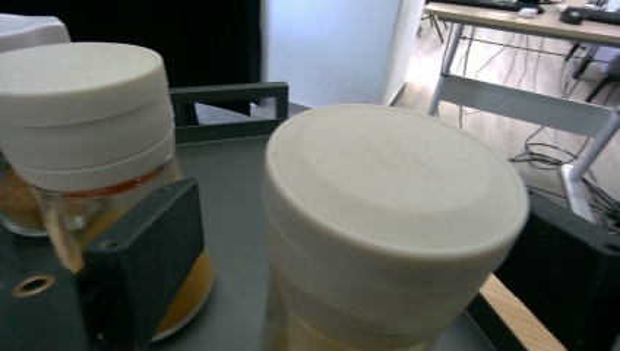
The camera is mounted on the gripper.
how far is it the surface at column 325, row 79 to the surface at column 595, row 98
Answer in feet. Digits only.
7.0
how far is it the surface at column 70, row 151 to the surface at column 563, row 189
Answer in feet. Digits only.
6.4
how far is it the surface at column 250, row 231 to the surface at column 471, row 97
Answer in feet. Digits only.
5.4
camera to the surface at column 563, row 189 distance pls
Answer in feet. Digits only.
5.1
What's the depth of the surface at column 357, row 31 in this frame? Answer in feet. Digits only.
4.9
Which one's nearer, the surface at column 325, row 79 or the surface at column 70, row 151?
surface at column 70, row 151
